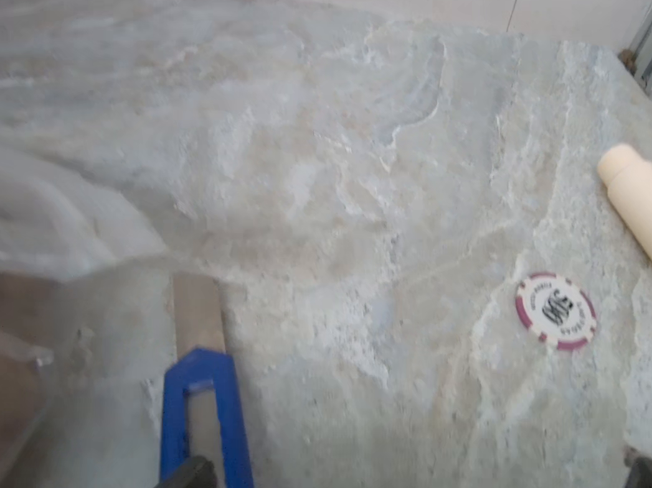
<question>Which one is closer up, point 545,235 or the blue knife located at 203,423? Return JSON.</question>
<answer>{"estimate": "blue knife located at 203,423"}</answer>
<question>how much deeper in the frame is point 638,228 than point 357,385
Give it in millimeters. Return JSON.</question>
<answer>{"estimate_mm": 43}</answer>
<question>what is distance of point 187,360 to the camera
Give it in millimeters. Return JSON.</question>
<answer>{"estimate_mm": 167}</answer>
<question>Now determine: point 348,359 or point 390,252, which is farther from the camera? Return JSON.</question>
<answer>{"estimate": "point 390,252"}</answer>
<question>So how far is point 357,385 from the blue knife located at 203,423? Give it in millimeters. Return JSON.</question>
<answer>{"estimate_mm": 55}</answer>
